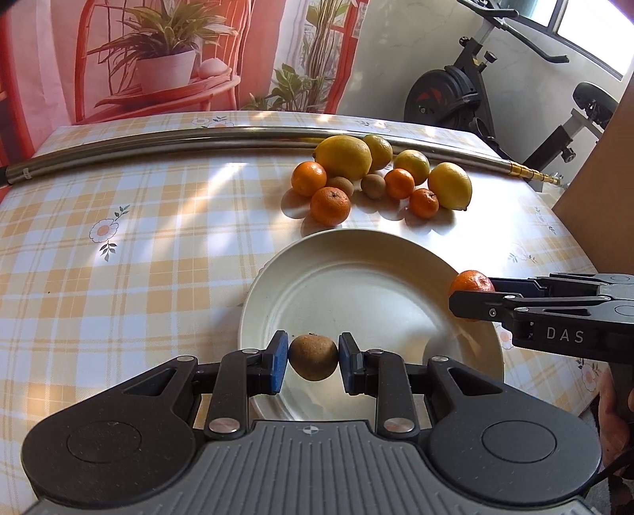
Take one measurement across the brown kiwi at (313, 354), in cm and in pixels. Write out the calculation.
Actual size ~ 2.3 cm
Endpoints: (308, 380), (317, 335)
Apparent size = sqrt((317 - 308)**2 + (380 - 335)**2) = 46 px
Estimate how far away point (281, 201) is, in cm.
29.4
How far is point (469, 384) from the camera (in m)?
0.078
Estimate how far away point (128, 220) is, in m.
0.242
